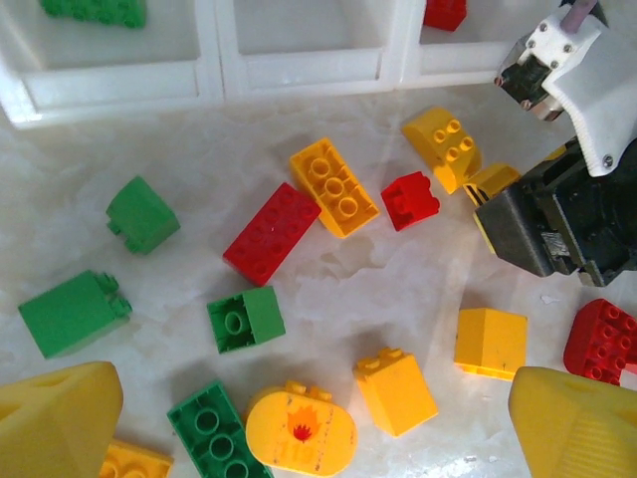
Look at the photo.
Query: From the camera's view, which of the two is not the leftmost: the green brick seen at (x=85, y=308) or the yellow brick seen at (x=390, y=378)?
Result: the yellow brick
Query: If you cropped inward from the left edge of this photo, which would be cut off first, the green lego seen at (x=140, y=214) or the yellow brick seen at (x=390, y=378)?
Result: the green lego
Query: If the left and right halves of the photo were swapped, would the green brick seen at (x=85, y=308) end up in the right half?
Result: yes
